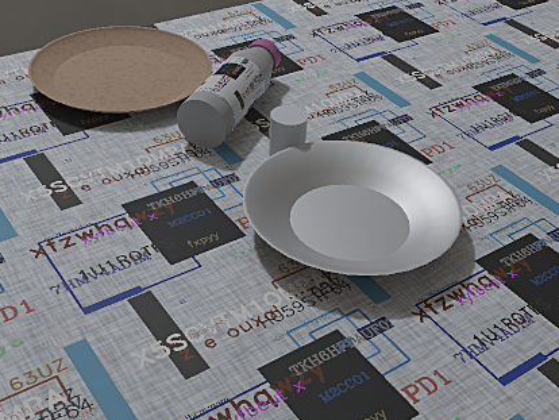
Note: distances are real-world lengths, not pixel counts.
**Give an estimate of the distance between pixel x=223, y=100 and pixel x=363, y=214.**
Approximately 14.2cm.

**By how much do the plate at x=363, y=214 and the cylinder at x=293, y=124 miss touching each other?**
Approximately 0.6cm.

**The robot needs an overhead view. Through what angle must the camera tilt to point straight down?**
Approximately 52 deg.

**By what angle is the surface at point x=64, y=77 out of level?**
Approximately 0 deg.

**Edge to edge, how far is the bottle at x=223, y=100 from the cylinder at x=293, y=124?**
Approximately 2.8cm.

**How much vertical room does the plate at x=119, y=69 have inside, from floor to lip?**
Approximately 1.1cm.

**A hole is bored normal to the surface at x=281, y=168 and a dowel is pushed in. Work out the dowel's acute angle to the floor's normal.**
Approximately 32 deg.

